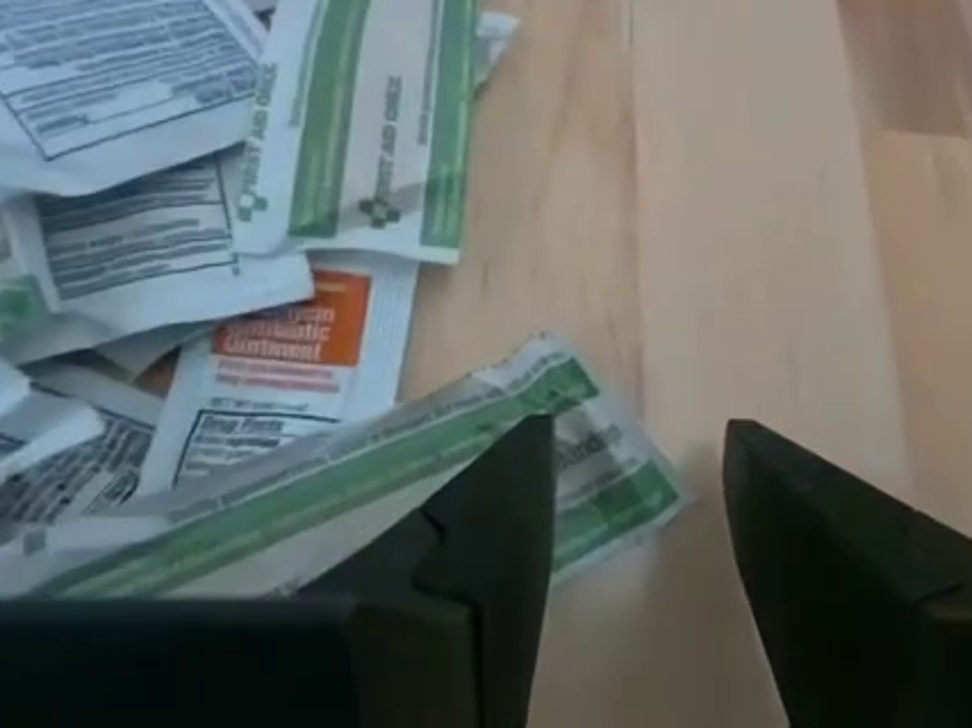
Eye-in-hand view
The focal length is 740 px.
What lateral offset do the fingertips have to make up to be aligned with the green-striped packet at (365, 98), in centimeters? 4.5 cm left
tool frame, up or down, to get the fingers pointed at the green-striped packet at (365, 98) up
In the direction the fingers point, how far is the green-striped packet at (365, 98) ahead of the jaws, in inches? 1.3 in
